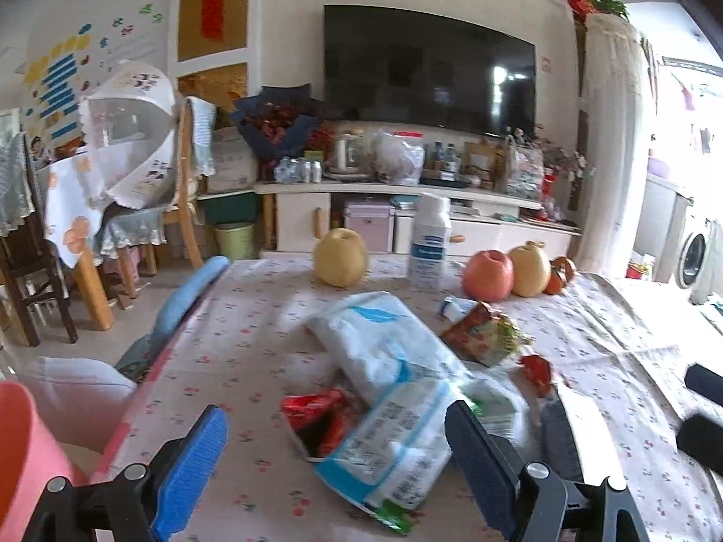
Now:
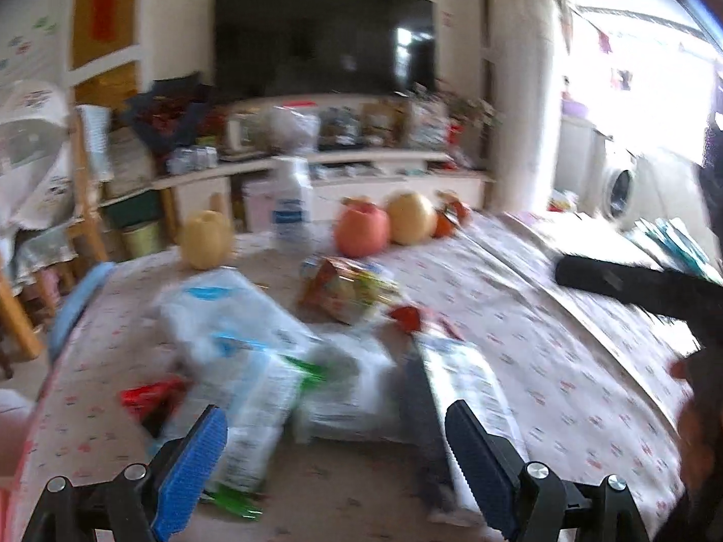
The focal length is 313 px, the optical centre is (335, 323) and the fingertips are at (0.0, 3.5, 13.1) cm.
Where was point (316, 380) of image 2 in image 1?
[479, 413]
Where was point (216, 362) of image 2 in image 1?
[398, 384]
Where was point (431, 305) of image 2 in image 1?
[548, 357]
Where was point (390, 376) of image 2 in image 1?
[529, 417]
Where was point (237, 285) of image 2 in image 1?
[401, 312]
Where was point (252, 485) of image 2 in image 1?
[416, 503]
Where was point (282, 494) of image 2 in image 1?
[436, 513]
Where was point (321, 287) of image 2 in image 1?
[470, 328]
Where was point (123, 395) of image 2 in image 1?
[288, 401]
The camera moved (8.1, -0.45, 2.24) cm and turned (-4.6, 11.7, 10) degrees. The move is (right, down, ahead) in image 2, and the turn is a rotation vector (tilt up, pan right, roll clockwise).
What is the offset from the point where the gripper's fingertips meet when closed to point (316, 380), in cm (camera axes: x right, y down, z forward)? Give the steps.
Match in image 1: (479, 413)
Lens distortion: too large to triangulate
Depth by eye ≈ 20.1 cm
Right of the camera = (x − centre x) × depth / focal length = (316 − 335) × 20.1 / 313 = -1.2 cm
Down from the camera = (y − centre y) × depth / focal length = (380 − 323) × 20.1 / 313 = 3.7 cm
From the fingertips = (right, down, depth) − fingertips = (-1.2, 3.7, 20.1) − (0.0, 3.5, 13.1) = (-1.2, 0.2, 7.0) cm
Between the fingers? no
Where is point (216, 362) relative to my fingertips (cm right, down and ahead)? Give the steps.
Match in image 1: (398, 384)
Lens distortion: too large to triangulate
Depth by eye ≈ 19.0 cm
Right of the camera ≈ -7.6 cm
Down from the camera ≈ 2.5 cm
From the fingertips = (right, down, depth) − fingertips = (-7.6, 2.5, 19.0) − (0.0, 3.5, 13.1) = (-7.6, -1.0, 5.9) cm
Between the fingers? no
